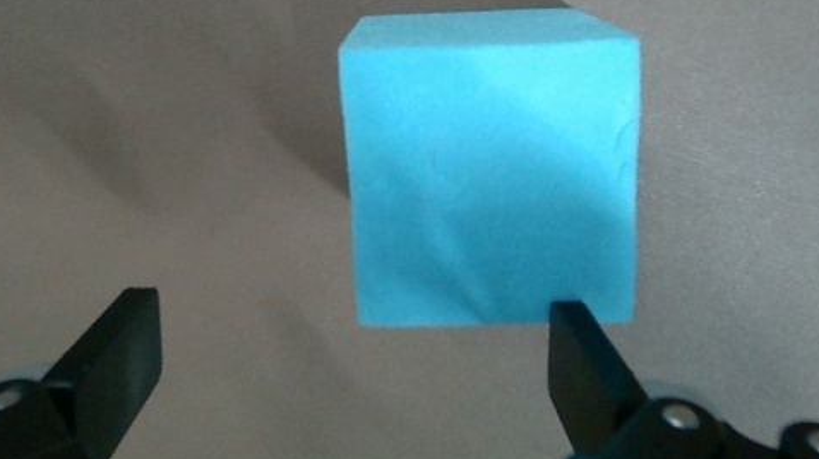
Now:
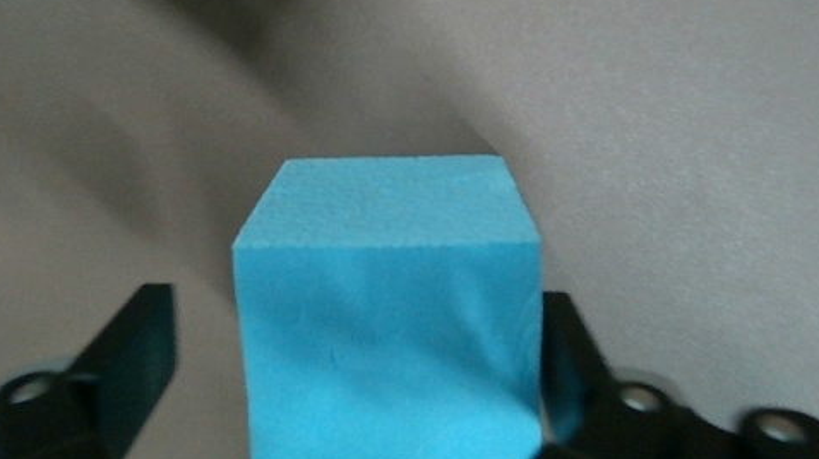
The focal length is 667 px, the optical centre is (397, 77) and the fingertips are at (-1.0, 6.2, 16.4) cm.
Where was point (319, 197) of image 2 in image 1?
[407, 29]
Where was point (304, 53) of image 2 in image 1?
out of view
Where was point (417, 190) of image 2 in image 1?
[501, 24]
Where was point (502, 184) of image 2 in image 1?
[584, 18]
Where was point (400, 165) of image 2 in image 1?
[476, 15]
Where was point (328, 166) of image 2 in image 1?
[406, 17]
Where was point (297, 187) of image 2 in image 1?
[382, 26]
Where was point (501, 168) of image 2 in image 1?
[577, 13]
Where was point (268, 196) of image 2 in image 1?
[356, 31]
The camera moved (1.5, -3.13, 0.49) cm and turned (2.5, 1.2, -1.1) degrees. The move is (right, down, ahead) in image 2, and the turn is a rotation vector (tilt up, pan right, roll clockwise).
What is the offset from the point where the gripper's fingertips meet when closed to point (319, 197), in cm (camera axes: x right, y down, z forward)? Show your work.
In image 1: (407, 29)
Lens distortion: small
Corrected for the turn = (407, 29) rotated by (-2.5, -1.2, 1.1) degrees = (394, 58)
Disparity in y = 58 - 197 = -139 px
Pixels from centre = 58 - 77 = -19 px
Depth = (focal length * move down - pixels from centre * move ahead) / disparity = (667 * (-3.13) - (-19) * 0.49) / (-139) = (-2087.71 - (-9.31)) / (-139) = -2078.4 / (-139) = 15.0 cm
Right of the camera = (x - centre x) * depth / focal length = (319 - 397) * 15.0 / 667 = -1.8 cm
Down from the camera = (y - centre y) * depth / focal length = (197 - 77) * 15.0 / 667 = 2.7 cm
Offset = (right, down, depth) - fingertips = (-1.8, 2.7, 15.0) - (-1.0, 6.2, 16.4) = (-0.8, -3.5, -1.4) cm
Would the fingertips close on that exact spot? no
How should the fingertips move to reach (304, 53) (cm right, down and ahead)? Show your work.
In image 1: out of view, so can't triangulate
Depth by eye ≈ 17.7 cm
Right of the camera = (x - centre x) * depth / focal length = (304 - 397) * 17.7 / 667 = -2.5 cm
Down from the camera = (y - centre y) * depth / focal length = (53 - 77) * 17.7 / 667 = -0.6 cm
Offset = (right, down, depth) - fingertips = (-2.5, -0.6, 17.7) - (-1.0, 6.2, 16.4) = (-1.5, -6.8, 1.3) cm
Would the fingertips close on that exact spot? no
